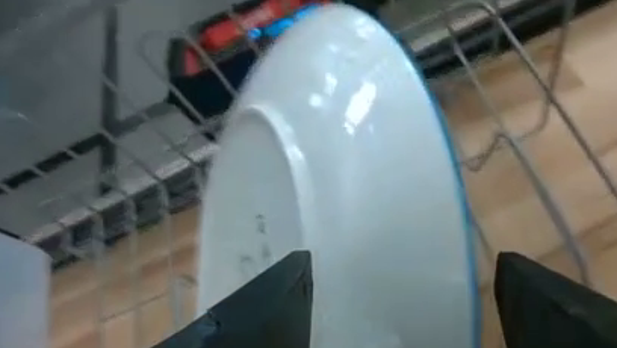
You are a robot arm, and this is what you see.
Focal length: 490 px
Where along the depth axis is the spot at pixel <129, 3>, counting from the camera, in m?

2.212 m

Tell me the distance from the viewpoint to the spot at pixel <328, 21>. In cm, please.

15.3 cm

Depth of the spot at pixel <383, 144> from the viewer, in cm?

12.2 cm

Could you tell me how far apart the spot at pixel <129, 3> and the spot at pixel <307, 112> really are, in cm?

231.7 cm

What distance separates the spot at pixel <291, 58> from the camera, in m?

0.161 m

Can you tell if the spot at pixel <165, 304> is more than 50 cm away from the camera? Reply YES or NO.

NO

